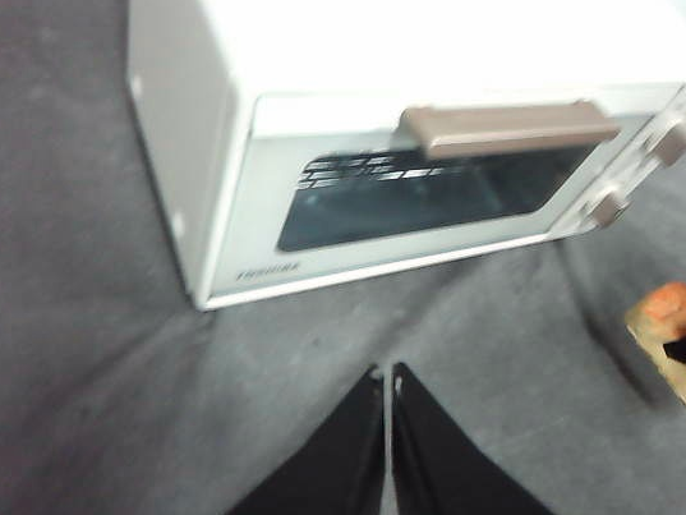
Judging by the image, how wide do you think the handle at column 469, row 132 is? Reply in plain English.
The true width of the handle at column 469, row 132 is 25 millimeters.
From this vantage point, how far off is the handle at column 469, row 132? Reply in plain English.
In this image, the depth of the handle at column 469, row 132 is roughly 280 millimeters.
